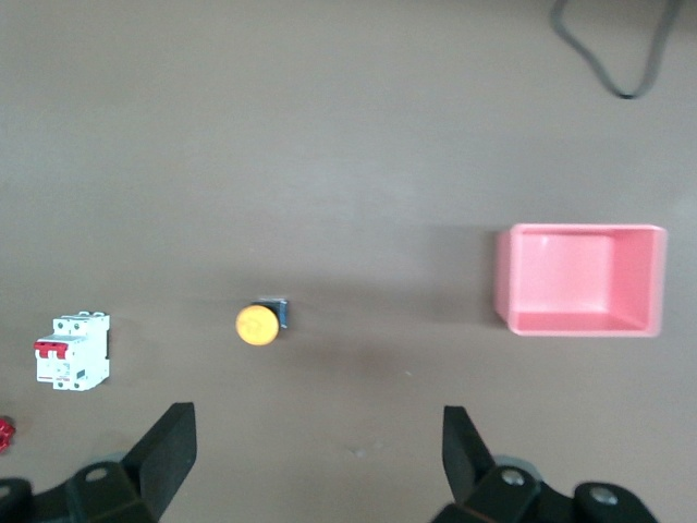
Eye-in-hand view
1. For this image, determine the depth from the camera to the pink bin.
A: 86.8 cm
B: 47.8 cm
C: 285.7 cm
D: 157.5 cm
B
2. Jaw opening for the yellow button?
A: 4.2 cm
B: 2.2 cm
A
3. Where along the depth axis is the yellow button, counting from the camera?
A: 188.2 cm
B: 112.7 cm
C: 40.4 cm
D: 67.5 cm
C
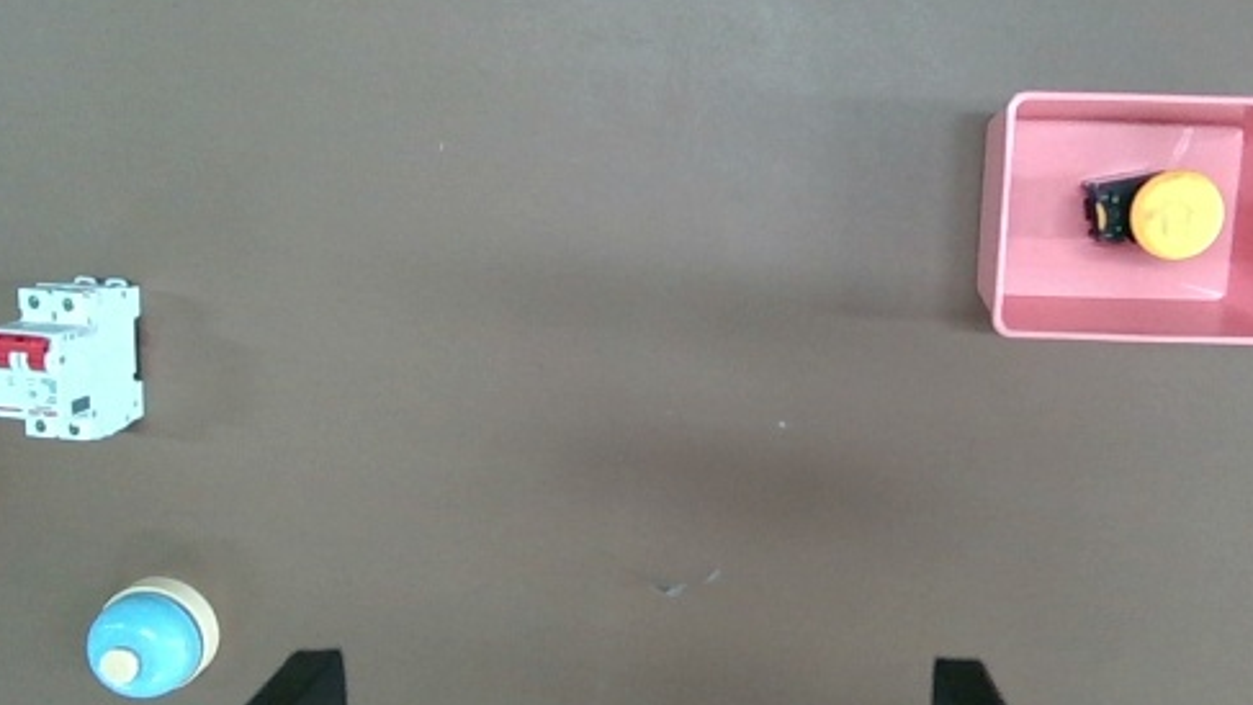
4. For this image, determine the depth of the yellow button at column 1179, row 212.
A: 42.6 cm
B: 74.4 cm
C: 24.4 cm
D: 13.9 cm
A
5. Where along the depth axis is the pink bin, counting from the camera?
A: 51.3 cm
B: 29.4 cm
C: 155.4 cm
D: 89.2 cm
A
